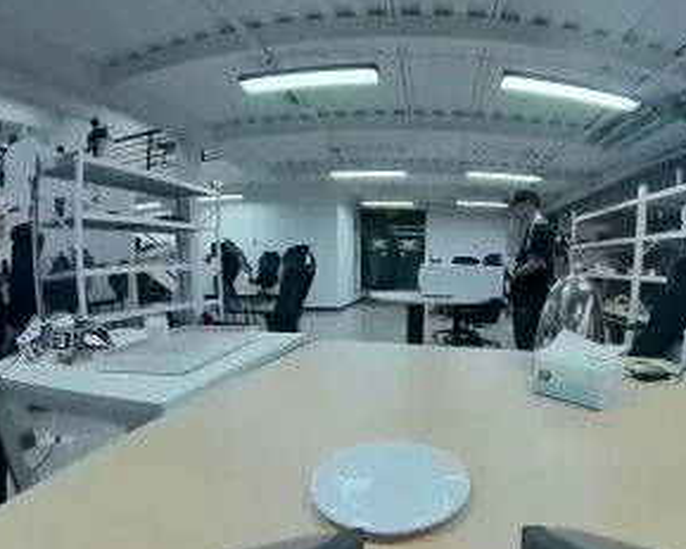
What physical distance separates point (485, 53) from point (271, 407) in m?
3.369

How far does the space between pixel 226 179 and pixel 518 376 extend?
5599mm

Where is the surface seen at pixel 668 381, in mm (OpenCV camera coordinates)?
(675, 196, 529)

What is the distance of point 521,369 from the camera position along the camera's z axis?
0.672 meters

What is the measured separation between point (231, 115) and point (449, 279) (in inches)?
137.90

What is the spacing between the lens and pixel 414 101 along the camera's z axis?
3.949 m

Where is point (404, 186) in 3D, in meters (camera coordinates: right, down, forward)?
(0.814, -1.228, 4.989)

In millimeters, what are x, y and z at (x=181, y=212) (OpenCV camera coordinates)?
(-1903, -760, 4357)

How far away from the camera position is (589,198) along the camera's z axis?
4.385 meters

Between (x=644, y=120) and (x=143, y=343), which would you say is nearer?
(x=143, y=343)

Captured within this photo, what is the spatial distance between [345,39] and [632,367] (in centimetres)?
290.3

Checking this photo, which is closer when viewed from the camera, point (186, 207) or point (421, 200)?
point (186, 207)

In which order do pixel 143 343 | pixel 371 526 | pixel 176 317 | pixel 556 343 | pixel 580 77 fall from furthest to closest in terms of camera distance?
1. pixel 176 317
2. pixel 580 77
3. pixel 143 343
4. pixel 556 343
5. pixel 371 526

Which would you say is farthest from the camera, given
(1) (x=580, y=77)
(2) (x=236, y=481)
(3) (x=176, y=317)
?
(3) (x=176, y=317)

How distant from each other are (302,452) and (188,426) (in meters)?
0.188

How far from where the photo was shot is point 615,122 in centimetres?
322.2

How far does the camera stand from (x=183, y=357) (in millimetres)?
786

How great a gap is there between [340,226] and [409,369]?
14.728ft

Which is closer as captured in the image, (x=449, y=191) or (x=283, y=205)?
(x=449, y=191)

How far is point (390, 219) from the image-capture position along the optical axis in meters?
4.999

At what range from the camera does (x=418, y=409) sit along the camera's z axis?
49.1 centimetres

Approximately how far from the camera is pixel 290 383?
64.3 cm

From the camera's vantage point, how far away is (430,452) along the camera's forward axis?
1.134 feet
